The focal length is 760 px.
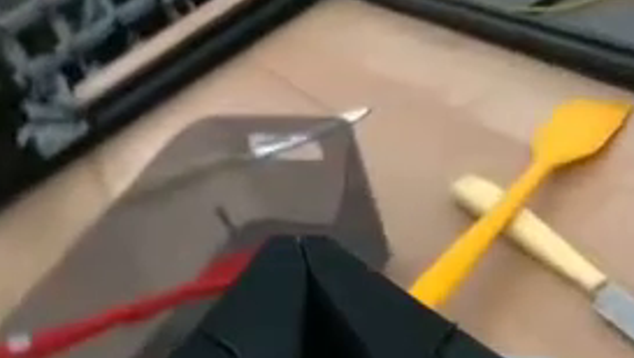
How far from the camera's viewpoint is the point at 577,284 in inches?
14.52

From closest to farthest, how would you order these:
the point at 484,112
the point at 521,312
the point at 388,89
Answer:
the point at 521,312
the point at 484,112
the point at 388,89

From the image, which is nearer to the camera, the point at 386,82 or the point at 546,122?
the point at 546,122

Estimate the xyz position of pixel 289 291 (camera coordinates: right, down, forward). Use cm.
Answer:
(-0.3, 1.3, 8.6)

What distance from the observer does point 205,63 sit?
738 millimetres

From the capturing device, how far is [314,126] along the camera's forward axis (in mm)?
418

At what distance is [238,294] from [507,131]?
1.362 feet

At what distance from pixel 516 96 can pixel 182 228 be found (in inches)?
9.13

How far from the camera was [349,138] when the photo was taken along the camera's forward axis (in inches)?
15.63

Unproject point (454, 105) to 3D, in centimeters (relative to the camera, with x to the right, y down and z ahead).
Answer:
(9.1, -5.0, 52.5)

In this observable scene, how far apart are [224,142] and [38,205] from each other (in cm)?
27.3

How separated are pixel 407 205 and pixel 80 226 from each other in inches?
11.48

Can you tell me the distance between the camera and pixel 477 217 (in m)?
0.433

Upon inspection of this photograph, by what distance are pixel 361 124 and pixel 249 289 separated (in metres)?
0.475

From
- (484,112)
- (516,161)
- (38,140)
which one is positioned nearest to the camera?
(516,161)

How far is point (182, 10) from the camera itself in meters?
2.524

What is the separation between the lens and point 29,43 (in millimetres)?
2311

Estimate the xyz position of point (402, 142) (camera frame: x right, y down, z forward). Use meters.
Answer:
(0.056, -0.025, 0.517)

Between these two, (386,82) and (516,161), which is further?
(386,82)

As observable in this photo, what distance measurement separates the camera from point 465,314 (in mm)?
383

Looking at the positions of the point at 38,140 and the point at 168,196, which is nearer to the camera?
the point at 168,196

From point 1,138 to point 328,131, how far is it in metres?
0.401

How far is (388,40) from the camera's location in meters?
0.639
